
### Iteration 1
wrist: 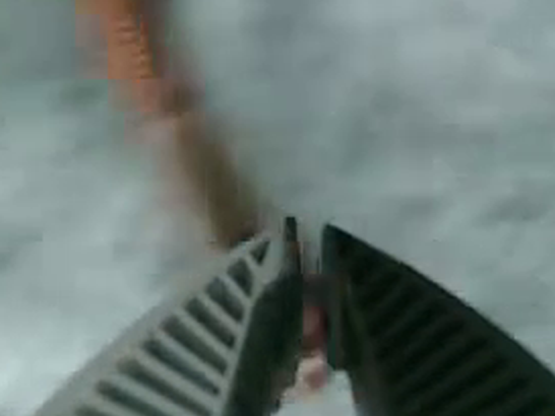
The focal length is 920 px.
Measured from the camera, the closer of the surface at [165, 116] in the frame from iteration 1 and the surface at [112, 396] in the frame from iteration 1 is the surface at [112, 396] in the frame from iteration 1.

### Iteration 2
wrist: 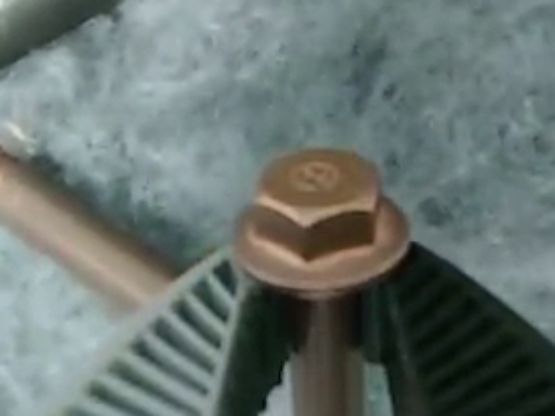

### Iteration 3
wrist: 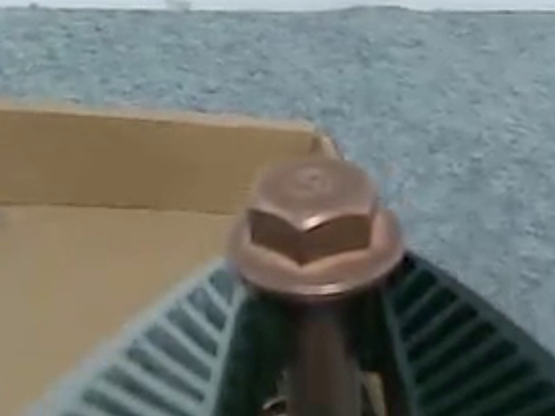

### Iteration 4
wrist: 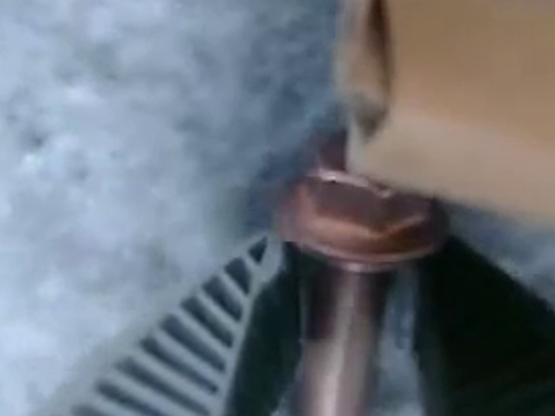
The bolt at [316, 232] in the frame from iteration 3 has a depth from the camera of 111 millimeters.
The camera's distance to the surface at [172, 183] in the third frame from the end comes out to 151 millimeters.
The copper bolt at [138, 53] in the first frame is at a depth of 118 millimeters.
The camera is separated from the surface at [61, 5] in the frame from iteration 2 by 146 millimeters.
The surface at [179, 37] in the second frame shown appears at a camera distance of 150 millimeters.
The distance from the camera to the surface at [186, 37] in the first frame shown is 116 millimeters.
